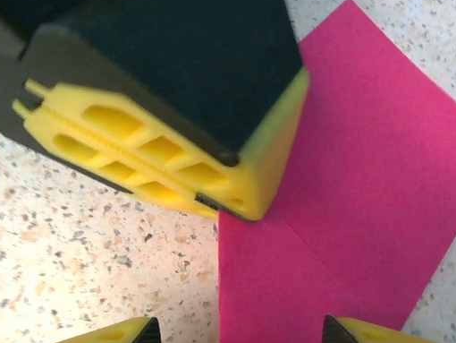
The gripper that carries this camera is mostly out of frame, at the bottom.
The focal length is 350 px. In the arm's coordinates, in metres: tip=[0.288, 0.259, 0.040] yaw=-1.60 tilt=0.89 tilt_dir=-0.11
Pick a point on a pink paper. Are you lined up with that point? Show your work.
Pink paper: at (392, 165)
Spot straight below the gripper: (233, 341)
Error right in the image ≈ 0.069 m
Error up in the image ≈ 0.071 m
Image right, in the arm's axes = (cos(yaw), sin(yaw)) = (cos(-1.60), sin(-1.60)) = (-0.029, -1.000)
Image up, in the arm's axes = (-sin(yaw), cos(yaw)) = (1.000, -0.029)
Move = error right * image right + error up * image up = 0.069 * (-0.029, -1.000) + 0.071 * (1.000, -0.029) = (0.069, -0.071) m
Target = tip + move = (0.288, 0.259) + (0.069, -0.071) = (0.357, 0.188) m
Distance to move = sqrt(0.069^2 + (-0.071)^2) = 0.099 m
Lined up (within 0.02 m)? 0.099 >= 0.02, so no
